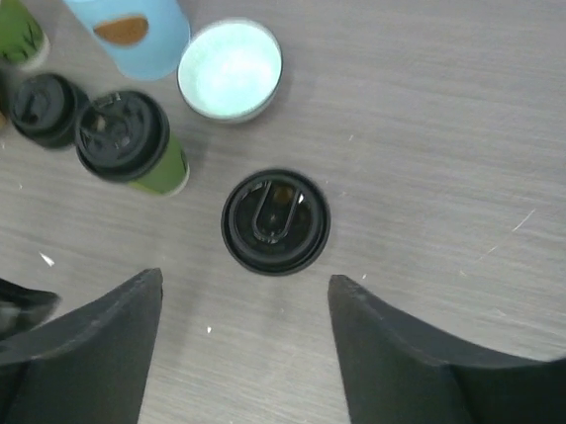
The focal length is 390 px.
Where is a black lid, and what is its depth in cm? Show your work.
Pixel: (123, 128)
Endpoints: (75, 136), (168, 136)
Size in pixels = 168 − 75 = 93 px
True size ≈ 8.4 cm
Depth = focal length × true size / size in pixels = 390 × 8.4 / 93 = 35.2 cm
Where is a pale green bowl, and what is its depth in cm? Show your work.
Pixel: (231, 66)
Endpoints: (211, 117), (250, 21)
Size in pixels = √((250 − 211)² + (117 − 21)²) = 104 px
True size ≈ 10.9 cm
Depth = focal length × true size / size in pixels = 390 × 10.9 / 104 = 40.9 cm
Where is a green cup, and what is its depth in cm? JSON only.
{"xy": [2, 27], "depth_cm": 44.0}
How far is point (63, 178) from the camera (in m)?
0.480
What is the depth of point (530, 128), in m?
0.397
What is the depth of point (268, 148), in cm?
44.1
